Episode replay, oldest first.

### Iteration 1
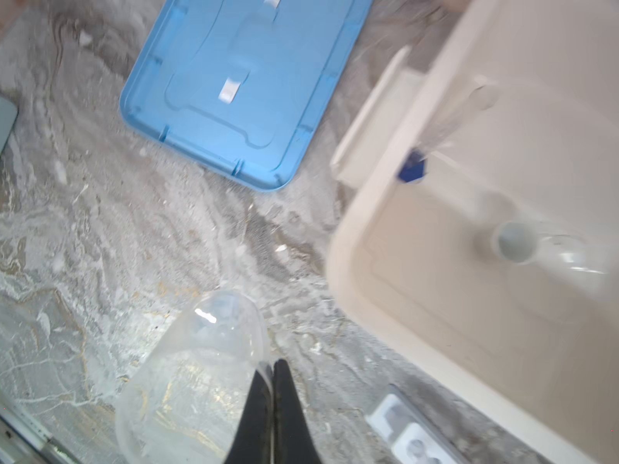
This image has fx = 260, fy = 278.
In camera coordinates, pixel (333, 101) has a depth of 34 cm.
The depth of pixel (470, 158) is 32 cm.
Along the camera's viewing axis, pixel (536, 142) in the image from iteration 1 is 27 cm out.
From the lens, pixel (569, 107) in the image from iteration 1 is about 23 cm away.

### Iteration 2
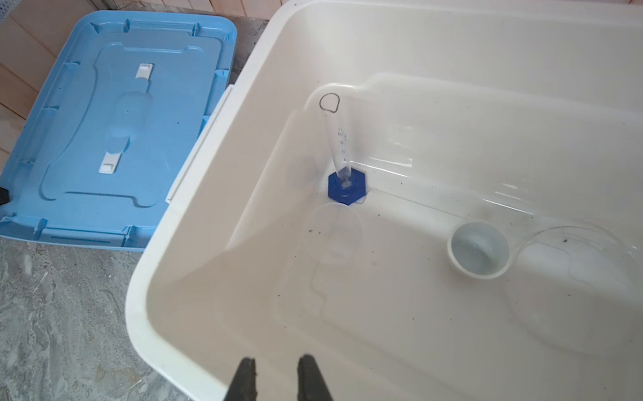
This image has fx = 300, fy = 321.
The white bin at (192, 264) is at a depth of 18 cm.
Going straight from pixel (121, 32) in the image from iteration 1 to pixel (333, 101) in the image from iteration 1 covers 31 cm.
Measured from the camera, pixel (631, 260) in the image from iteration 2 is 27 cm away.
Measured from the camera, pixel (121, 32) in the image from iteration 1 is 32 cm away.
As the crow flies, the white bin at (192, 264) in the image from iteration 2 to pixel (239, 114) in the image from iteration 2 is 9 cm.
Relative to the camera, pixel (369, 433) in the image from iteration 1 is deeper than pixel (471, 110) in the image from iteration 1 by 4 cm.
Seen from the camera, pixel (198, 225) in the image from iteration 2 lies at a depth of 18 cm.
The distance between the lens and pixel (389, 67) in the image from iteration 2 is 23 cm.
